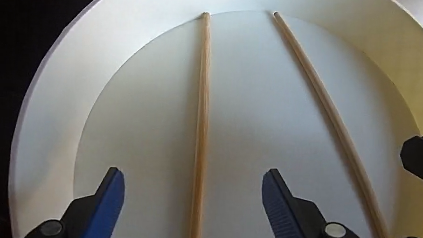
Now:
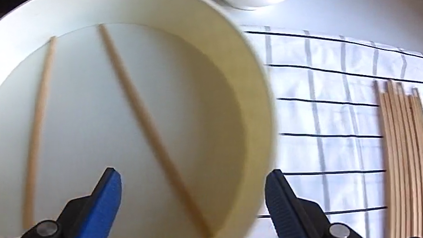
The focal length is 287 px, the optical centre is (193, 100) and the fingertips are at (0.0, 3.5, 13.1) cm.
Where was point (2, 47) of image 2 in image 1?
[138, 9]
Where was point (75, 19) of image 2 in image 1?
out of view
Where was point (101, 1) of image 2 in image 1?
out of view
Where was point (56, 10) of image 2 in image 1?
out of view
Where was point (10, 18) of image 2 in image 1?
out of view
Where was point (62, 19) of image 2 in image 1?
out of view
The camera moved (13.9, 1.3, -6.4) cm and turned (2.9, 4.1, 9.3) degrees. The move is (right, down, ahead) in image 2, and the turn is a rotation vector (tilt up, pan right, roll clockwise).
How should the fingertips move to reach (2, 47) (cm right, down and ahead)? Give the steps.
Match in image 1: (138, 9)
Lens distortion: too large to triangulate
Estimated depth ≈ 24.8 cm
Right of the camera ≈ -20.0 cm
Down from the camera ≈ -5.5 cm
Offset = (right, down, depth) - fingertips = (-20.0, -5.5, 24.8) - (0.0, 3.5, 13.1) = (-20.0, -9.0, 11.7) cm
If I closed now, would that point be between the fingertips? no
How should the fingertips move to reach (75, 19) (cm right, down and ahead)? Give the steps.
Match in image 1: out of view, so can't triangulate
Estimated depth ≈ 28.5 cm
Right of the camera ≈ -12.8 cm
Down from the camera ≈ -8.9 cm
Offset = (right, down, depth) - fingertips = (-12.8, -8.9, 28.5) - (0.0, 3.5, 13.1) = (-12.8, -12.4, 15.4) cm
If I closed now, would that point be between the fingertips? no
